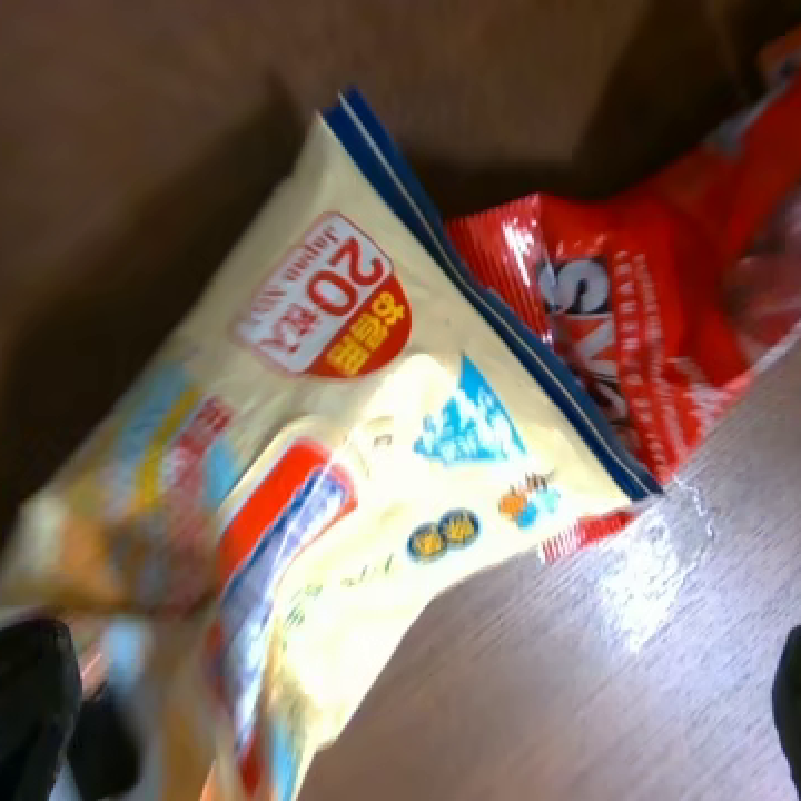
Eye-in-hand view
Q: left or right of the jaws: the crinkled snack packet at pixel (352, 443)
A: left
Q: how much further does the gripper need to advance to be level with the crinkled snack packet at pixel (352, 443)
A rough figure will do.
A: 3 inches
